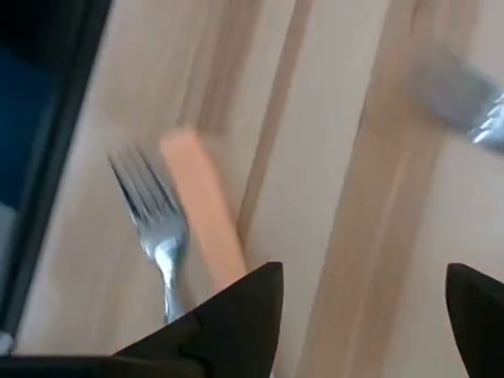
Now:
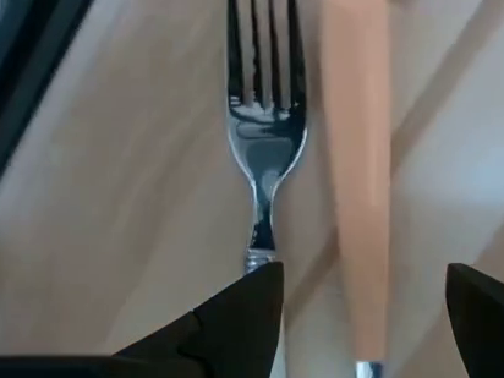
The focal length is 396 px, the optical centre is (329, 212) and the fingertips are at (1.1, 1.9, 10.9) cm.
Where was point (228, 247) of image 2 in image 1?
[155, 315]
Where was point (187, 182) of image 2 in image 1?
[124, 282]
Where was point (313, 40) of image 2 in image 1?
[171, 184]
